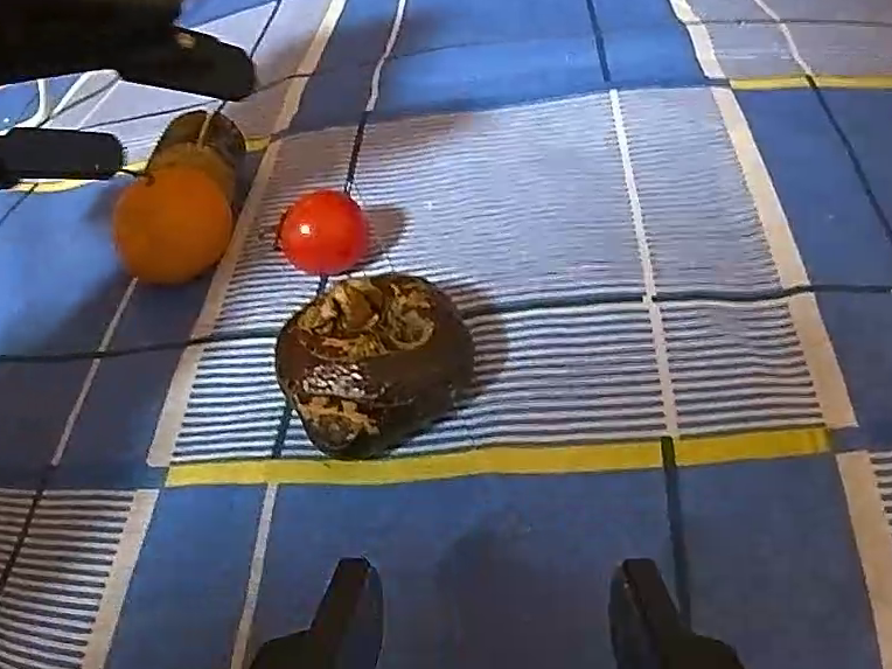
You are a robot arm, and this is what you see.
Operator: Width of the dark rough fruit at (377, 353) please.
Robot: 4.4 cm
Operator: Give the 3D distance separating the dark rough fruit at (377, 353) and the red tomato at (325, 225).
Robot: 6.1 cm
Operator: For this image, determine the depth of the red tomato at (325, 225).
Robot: 19.9 cm
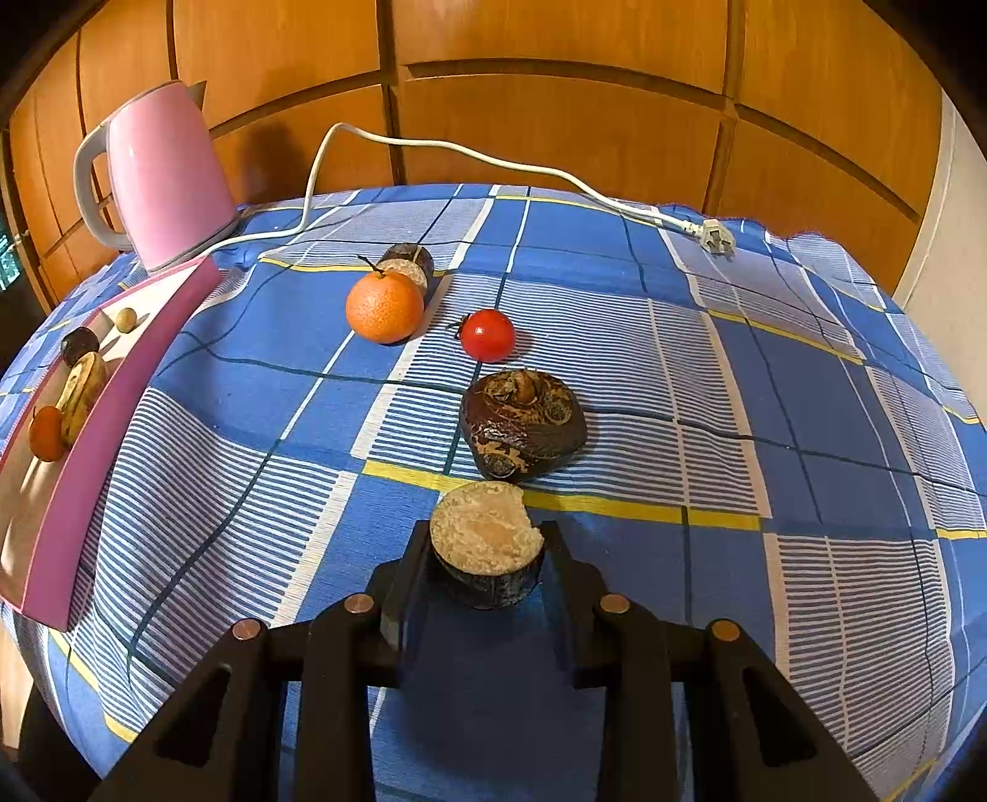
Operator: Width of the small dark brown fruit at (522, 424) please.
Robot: 4.4 cm
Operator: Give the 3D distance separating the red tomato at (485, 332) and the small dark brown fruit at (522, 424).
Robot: 6.1 cm
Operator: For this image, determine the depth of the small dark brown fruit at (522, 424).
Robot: 12.9 cm
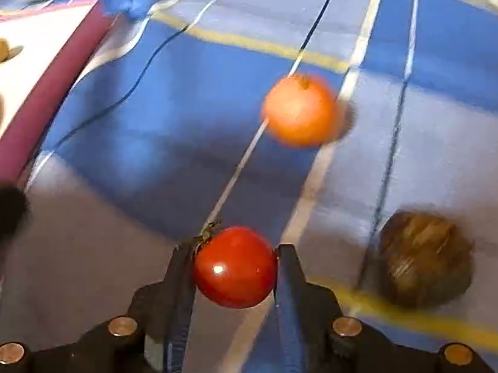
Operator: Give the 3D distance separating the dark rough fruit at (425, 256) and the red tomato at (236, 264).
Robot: 8.3 cm
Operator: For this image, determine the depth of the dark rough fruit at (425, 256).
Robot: 13.5 cm
